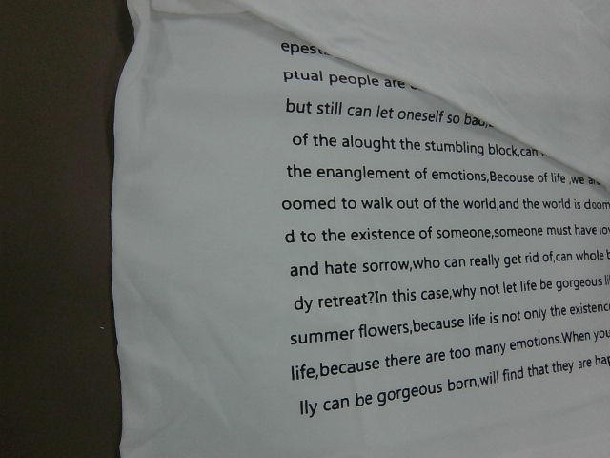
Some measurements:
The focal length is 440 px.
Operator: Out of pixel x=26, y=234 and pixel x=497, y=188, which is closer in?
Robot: pixel x=26, y=234
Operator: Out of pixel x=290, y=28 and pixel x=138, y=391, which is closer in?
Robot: pixel x=138, y=391
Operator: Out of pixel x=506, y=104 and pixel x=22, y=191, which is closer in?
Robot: pixel x=22, y=191
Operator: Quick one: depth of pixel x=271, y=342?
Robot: 28.8 centimetres
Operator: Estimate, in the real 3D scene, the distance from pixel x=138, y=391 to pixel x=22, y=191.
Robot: 13.3 centimetres
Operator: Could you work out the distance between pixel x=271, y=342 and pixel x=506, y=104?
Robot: 27.3 centimetres
